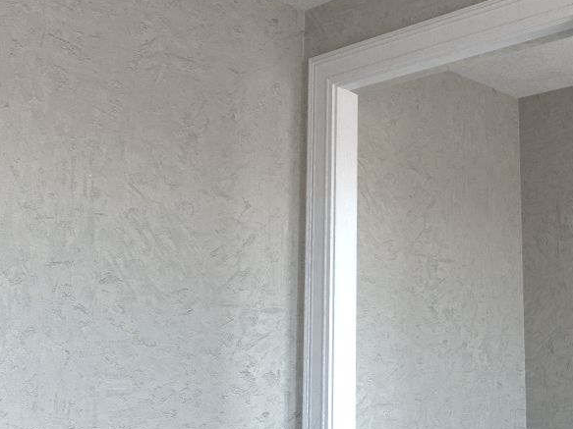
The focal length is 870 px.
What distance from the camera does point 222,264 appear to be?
15.2ft

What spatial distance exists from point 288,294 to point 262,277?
21cm

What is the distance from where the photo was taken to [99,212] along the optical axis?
4.19 metres

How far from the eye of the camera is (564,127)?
21.2ft

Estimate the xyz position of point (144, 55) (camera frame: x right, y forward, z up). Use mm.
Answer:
(-702, 4461, 797)

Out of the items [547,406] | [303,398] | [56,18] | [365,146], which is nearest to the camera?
[56,18]

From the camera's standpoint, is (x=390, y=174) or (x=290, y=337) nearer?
(x=290, y=337)

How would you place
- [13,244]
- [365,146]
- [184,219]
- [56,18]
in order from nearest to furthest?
[13,244] < [56,18] < [184,219] < [365,146]

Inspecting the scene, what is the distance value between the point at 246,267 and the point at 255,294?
16cm

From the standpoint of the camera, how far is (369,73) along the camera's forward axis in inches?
188

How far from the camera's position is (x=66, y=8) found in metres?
4.19

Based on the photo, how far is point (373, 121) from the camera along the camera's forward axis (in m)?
5.59

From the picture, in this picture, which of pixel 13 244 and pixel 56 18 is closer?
pixel 13 244

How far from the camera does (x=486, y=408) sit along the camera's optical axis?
19.9ft

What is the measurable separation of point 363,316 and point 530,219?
6.52 ft

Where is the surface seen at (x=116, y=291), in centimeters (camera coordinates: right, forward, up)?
(-79, 421, -36)

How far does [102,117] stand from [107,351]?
3.63 feet

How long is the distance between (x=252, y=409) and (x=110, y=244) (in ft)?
3.91

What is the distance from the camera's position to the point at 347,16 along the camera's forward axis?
4.98 meters

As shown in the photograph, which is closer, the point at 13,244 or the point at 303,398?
the point at 13,244

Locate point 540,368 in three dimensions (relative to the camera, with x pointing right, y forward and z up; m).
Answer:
(1.90, 6.37, -1.16)

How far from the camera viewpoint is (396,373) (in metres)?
5.47

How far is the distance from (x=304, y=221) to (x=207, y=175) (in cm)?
69
